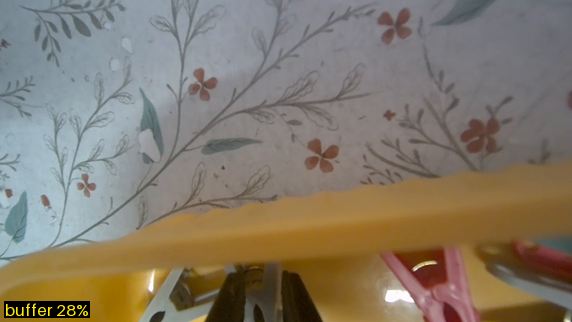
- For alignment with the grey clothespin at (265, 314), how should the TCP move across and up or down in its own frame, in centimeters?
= right: 0.1, down: 0.9
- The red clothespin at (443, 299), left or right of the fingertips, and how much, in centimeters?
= right: 6.2
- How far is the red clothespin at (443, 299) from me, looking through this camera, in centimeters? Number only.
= 8.4
